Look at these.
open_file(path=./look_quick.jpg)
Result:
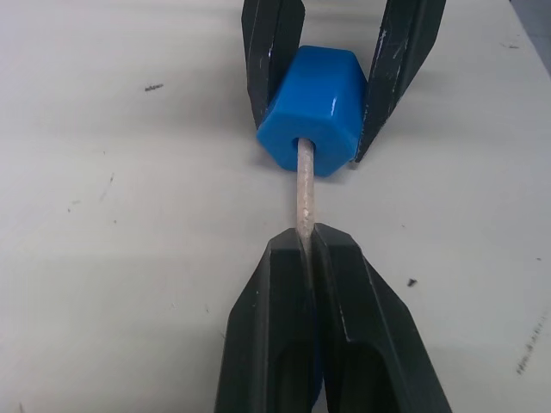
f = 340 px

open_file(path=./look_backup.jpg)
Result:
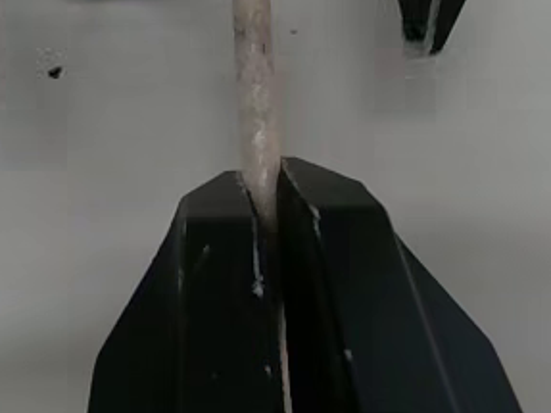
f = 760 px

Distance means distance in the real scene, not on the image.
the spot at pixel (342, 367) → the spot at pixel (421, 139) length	69mm
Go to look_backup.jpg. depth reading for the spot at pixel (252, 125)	107mm
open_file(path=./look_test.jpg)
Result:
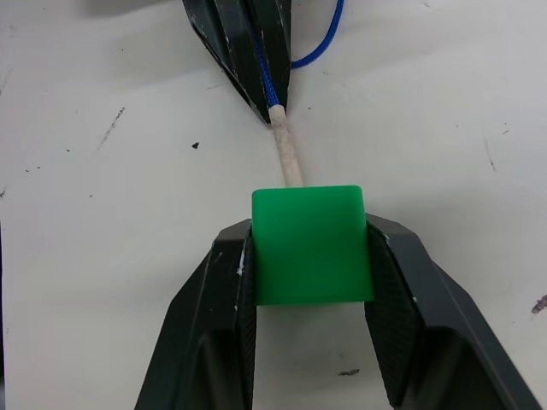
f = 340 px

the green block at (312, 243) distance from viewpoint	80mm
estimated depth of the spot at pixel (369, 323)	82mm
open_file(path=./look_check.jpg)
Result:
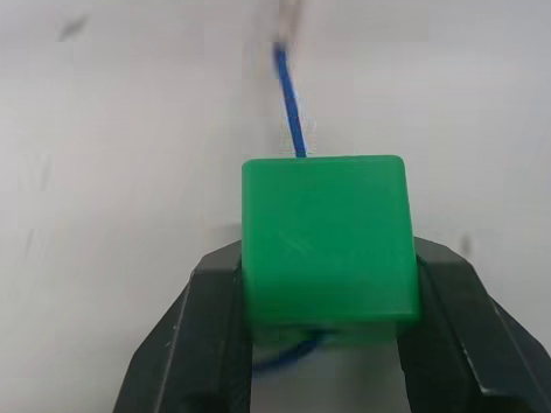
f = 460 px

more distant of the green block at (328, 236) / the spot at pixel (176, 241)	The spot at pixel (176, 241)
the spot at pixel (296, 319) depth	73mm
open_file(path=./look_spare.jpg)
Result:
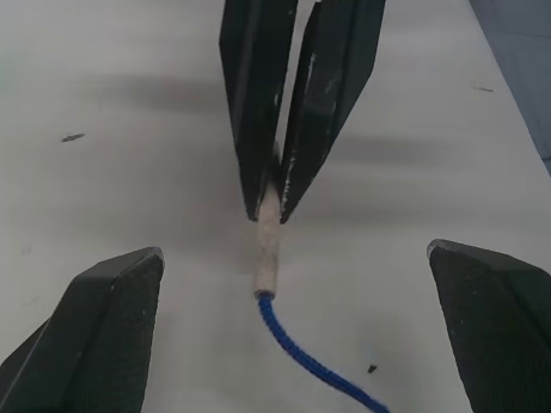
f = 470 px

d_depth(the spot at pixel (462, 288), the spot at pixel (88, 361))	28mm
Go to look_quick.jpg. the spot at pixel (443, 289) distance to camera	93mm
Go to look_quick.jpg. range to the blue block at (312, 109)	95mm
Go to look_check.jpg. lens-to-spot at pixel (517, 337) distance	63mm
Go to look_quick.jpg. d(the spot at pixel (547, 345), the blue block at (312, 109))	86mm
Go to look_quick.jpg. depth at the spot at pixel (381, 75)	98mm
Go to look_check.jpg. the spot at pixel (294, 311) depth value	73mm
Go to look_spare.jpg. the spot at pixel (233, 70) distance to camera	102mm
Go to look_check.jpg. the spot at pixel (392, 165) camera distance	80mm
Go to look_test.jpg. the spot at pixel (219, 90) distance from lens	124mm
